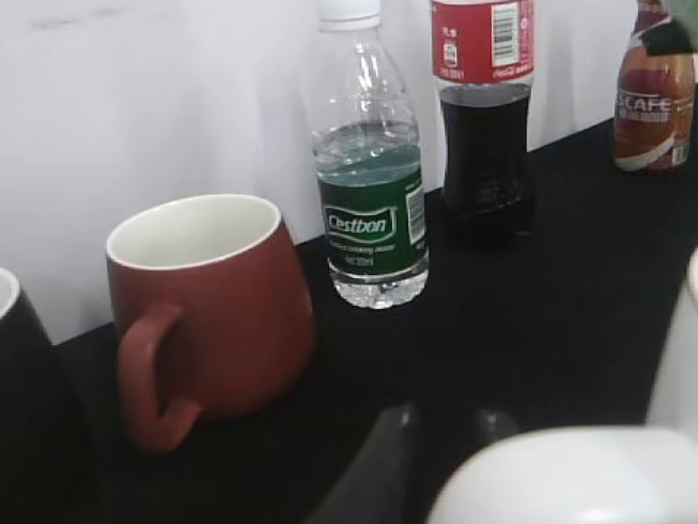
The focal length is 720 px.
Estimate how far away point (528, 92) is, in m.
0.424
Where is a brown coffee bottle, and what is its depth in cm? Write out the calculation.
Position in the image: (651, 104)
Opposite edges: (619, 77), (693, 84)
Size in pixels = √((693 - 619)² + (84 - 77)²) = 74 px
Actual size ≈ 4.9 cm
Depth = focal length × actual size / size in pixels = 720 × 4.9 / 74 = 47.7 cm
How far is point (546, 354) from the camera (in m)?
0.346
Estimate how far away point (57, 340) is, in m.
0.397
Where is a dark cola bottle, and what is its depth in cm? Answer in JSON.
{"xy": [486, 88], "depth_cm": 40.9}
